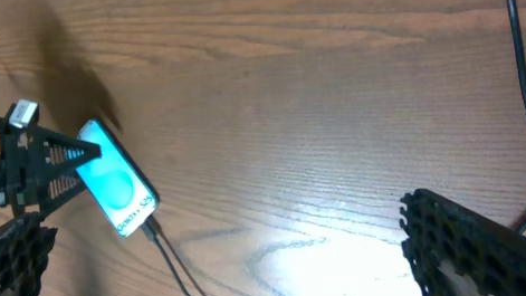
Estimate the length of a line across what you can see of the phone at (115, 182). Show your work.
Real size ≈ 15.0 cm
Edges: (80, 129), (142, 222)
Size in pixels = sqrt((142 - 80)^2 + (222 - 129)^2) = 112 px
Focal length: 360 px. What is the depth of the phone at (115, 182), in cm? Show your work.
Depth = focal length * real size / size in pixels = 360 * 15.0 / 112 = 48.2 cm
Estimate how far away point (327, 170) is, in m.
0.337
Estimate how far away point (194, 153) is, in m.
0.411
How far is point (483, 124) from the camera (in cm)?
27.8
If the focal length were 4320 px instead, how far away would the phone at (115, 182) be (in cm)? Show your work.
Depth = focal length * real size / size in pixels = 4320 * 15.0 / 112 = 578.6 cm
